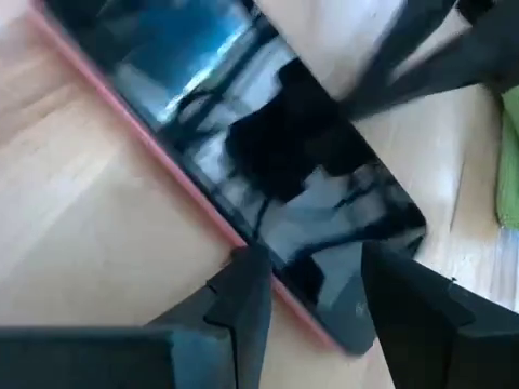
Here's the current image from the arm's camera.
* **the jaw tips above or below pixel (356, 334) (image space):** Above.
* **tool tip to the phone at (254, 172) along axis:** 1.4 cm.
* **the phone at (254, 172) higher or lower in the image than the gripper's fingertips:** Higher.
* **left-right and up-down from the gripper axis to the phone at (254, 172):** Left 2.1 cm; up 2.4 cm.
